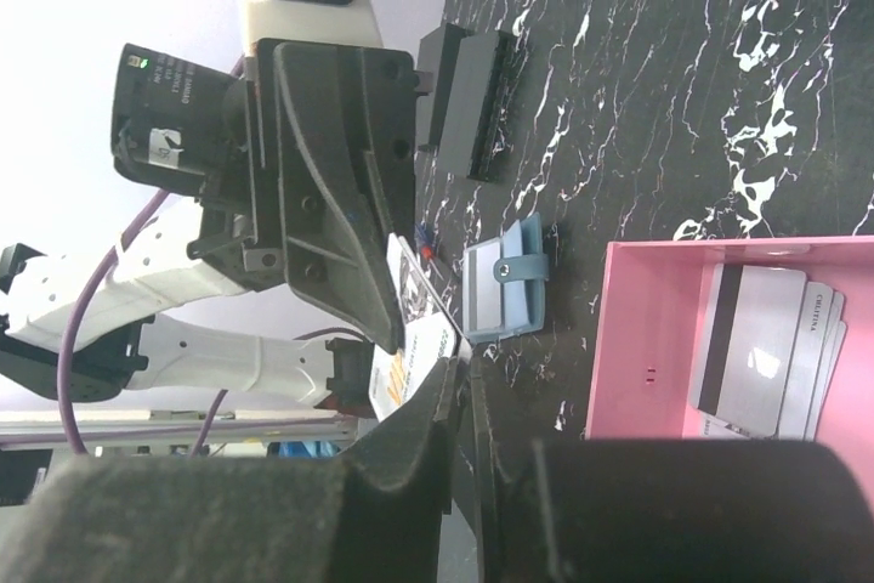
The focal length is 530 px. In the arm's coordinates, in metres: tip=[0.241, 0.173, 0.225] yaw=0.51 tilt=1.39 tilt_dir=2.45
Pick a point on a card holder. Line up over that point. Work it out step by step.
Card holder: at (506, 260)
Going straight down, the gripper lands at: (848, 390)
Offset right in the image ≈ -0.228 m
Offset up in the image ≈ 0.133 m
Image right, in the arm's axes = (cos(yaw), sin(yaw)) = (cos(0.51), sin(0.51)) = (0.873, 0.488)
Image up, in the arm's axes = (-sin(yaw), cos(yaw)) = (-0.488, 0.873)
Move = offset right * image right + offset up * image up = -0.228 * (0.873, 0.488) + 0.133 * (-0.488, 0.873) = (-0.264, 0.005) m
Target = tip + move = (0.241, 0.173) + (-0.264, 0.005) = (-0.023, 0.178) m
Length of the move = sqrt((-0.264)^2 + 0.005^2) = 0.264 m
Lined up already (within 0.02 m)? 0.264 >= 0.02, so no
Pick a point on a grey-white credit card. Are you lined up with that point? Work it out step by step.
Grey-white credit card: at (747, 340)
Going straight down, the gripper lands at: (848, 390)
Offset right in the image ≈ -0.041 m
Offset up in the image ≈ 0.031 m
Image right, in the arm's axes = (cos(yaw), sin(yaw)) = (cos(0.51), sin(0.51)) = (0.873, 0.488)
Image up, in the arm's axes = (-sin(yaw), cos(yaw)) = (-0.488, 0.873)
Move = offset right * image right + offset up * image up = -0.041 * (0.873, 0.488) + 0.031 * (-0.488, 0.873) = (-0.051, 0.007) m
Target = tip + move = (0.241, 0.173) + (-0.051, 0.007) = (0.190, 0.180) m
Length of the move = sqrt((-0.051)^2 + 0.007^2) = 0.051 m
Lined up (within 0.02 m)? 0.051 >= 0.02, so no
